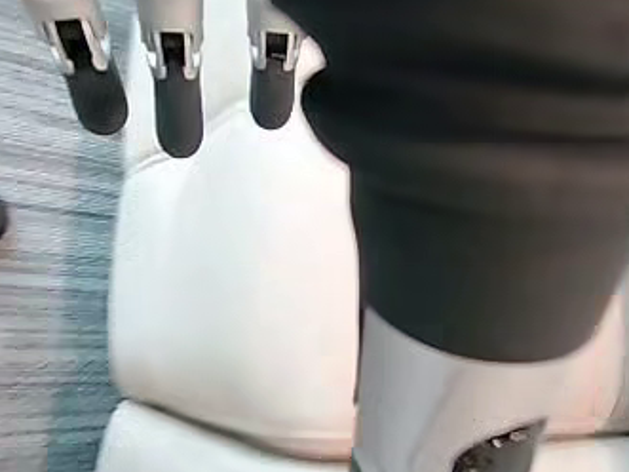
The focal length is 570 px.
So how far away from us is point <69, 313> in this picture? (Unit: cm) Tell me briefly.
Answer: Roughly 60.8 cm from the viewpoint.
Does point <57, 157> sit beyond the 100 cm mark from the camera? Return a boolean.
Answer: False
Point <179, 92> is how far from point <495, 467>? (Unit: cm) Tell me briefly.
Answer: Around 13.1 cm, point to point.
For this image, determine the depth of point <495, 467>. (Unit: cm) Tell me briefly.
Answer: The camera is 7.2 cm from point <495, 467>.
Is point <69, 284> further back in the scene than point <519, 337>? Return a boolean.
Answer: True
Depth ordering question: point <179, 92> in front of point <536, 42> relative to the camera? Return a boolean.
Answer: False
